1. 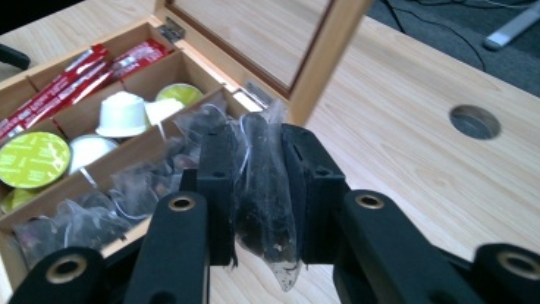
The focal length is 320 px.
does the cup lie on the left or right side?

Left

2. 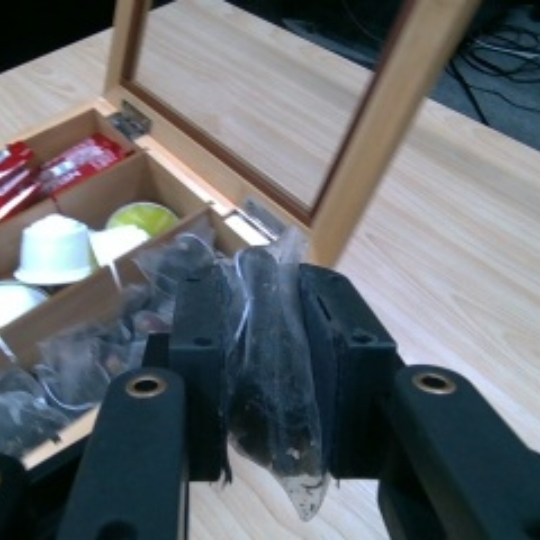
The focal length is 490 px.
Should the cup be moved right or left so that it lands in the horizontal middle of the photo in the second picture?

Right

